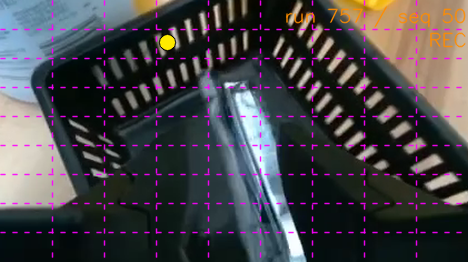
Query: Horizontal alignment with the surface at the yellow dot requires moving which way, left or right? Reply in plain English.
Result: To bring the tool in line with the surface at the yellow dot, nudge it left.
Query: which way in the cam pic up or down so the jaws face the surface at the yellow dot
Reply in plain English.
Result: In the wrist camera image, pointing straight at the surface at the yellow dot requires the gripper to move up.
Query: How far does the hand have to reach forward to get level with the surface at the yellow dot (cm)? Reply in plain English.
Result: The along-axis distance from the fingertips to the surface at the yellow dot works out to 5.1 centimetres.
